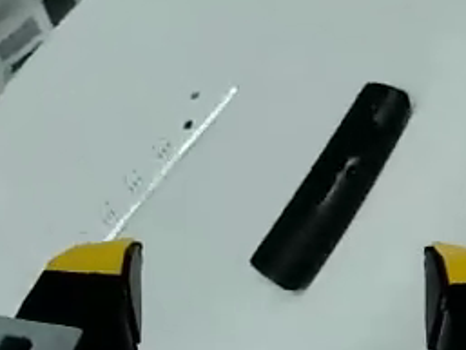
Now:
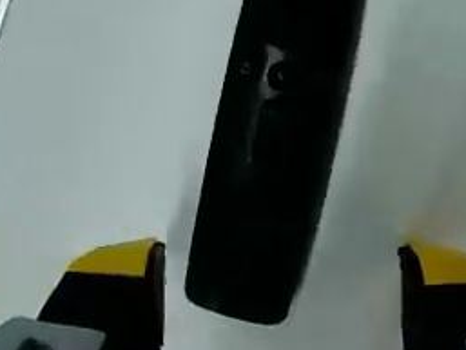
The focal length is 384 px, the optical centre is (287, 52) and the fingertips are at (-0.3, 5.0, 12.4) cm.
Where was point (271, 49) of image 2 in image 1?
[351, 158]
